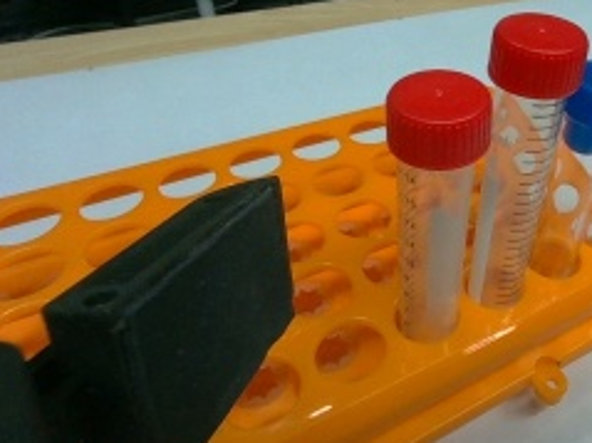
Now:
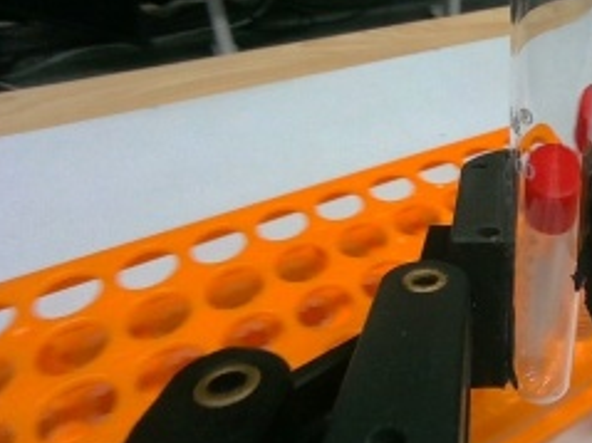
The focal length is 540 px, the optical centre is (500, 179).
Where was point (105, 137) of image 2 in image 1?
[30, 97]
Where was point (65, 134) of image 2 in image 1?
out of view
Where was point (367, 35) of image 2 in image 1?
[333, 5]
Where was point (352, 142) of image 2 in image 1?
[299, 108]
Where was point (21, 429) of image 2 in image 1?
out of view
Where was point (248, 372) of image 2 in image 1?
on the gripper
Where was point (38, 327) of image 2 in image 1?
out of view
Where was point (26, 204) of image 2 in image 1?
out of view
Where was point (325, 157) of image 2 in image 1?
[267, 122]
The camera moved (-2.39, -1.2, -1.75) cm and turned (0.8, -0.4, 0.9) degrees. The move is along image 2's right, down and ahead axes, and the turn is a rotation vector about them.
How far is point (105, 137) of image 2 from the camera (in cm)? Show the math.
In image 1: (30, 97)
Lens distortion: small
With the camera's turn undone = (30, 97) rotated by (-0.8, 0.4, -0.9) degrees = (36, 112)
Disparity in x = 36 - 105 = -69 px
Pixels from centre = 36 - 500 = -464 px
Depth = (focal length × move right - pixels from centre × move ahead) / disparity = (540 × (-2.39) - (-464) × (-1.75)) / (-69) = (-1290.6 - 812) / (-69) = -2102.6 / (-69) = 30.5 cm
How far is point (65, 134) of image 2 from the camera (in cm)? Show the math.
In image 1: out of view, so can't triangulate
Depth by eye ≈ 30.7 cm
